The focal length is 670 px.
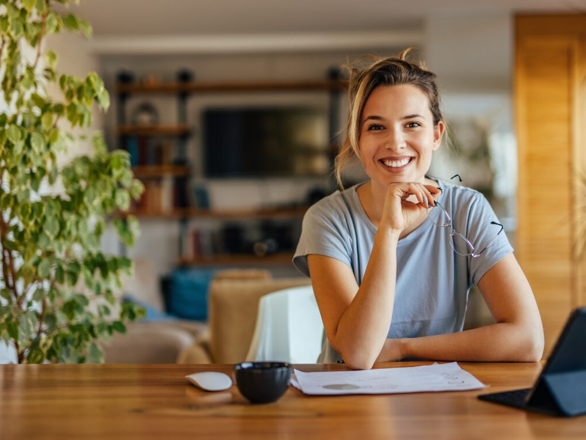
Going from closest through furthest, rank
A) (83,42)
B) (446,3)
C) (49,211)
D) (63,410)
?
(63,410), (49,211), (446,3), (83,42)

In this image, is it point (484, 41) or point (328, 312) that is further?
point (484, 41)

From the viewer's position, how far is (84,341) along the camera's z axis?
207 centimetres

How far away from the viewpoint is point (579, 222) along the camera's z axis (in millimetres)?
5032

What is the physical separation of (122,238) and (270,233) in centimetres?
394

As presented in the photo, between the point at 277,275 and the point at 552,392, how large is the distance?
5.59 m

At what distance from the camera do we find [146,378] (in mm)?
1137

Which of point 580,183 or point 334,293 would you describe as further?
point 580,183

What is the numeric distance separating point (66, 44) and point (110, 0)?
2.44ft

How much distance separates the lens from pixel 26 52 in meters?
2.80

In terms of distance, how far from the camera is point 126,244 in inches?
88.8

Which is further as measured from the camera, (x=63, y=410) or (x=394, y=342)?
(x=394, y=342)

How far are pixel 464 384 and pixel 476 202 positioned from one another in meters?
0.66

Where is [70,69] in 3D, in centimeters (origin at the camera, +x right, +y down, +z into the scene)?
(-180, -122, 542)

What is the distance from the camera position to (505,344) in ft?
4.36

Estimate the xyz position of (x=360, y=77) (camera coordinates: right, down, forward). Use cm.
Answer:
(17, -35, 163)

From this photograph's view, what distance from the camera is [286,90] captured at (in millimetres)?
6342

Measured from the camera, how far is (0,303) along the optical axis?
1997 mm

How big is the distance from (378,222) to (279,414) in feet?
2.63

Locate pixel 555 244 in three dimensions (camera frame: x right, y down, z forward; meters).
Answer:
(2.02, 0.18, 5.08)

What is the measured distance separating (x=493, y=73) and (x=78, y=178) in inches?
153

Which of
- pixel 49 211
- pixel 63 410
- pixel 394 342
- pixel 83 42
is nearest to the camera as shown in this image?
pixel 63 410

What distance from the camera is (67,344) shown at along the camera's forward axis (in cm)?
207
